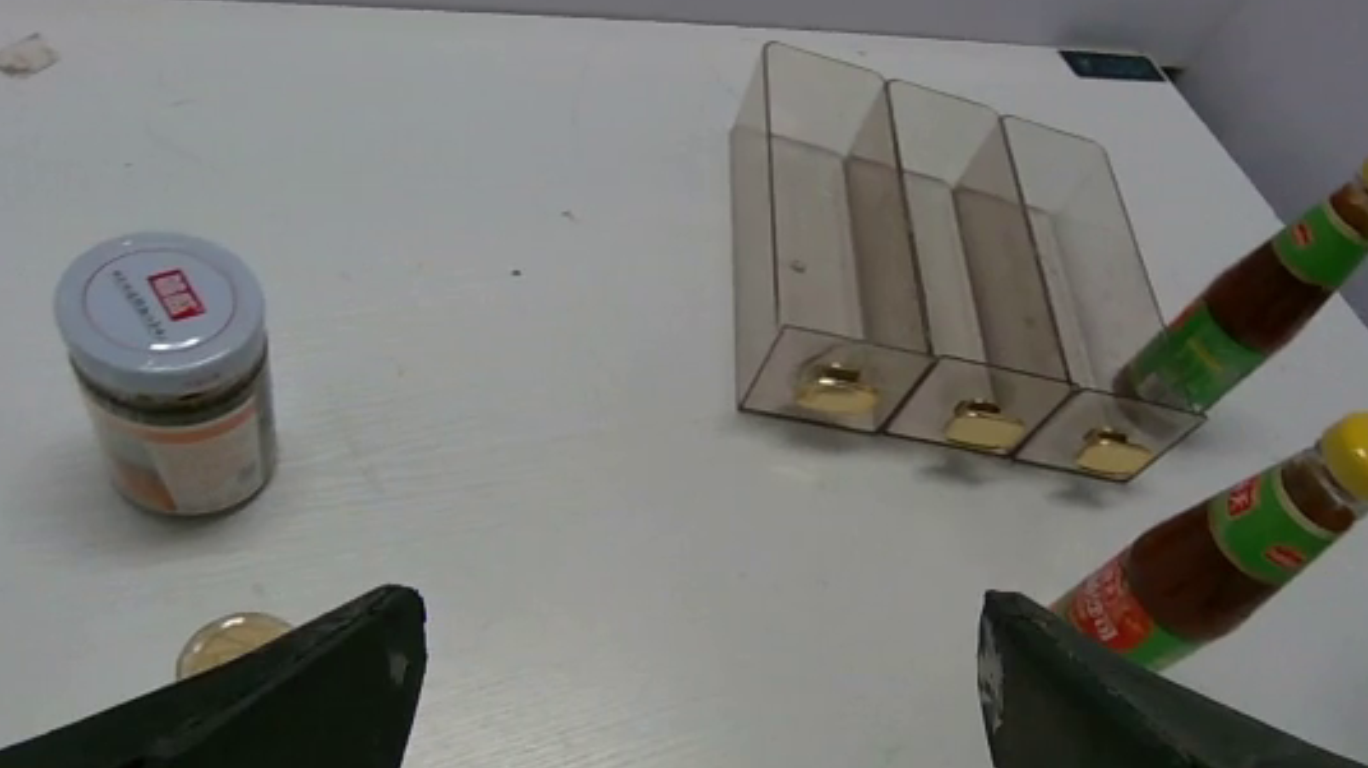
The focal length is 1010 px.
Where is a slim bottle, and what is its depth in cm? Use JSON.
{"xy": [1213, 565], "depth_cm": 38.5}
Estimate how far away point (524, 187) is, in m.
0.539
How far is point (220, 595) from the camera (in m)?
0.376
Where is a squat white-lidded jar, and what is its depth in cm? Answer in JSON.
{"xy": [156, 312], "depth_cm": 32.2}
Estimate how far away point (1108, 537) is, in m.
0.545
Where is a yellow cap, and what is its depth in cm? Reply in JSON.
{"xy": [1366, 450], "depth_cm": 33.6}
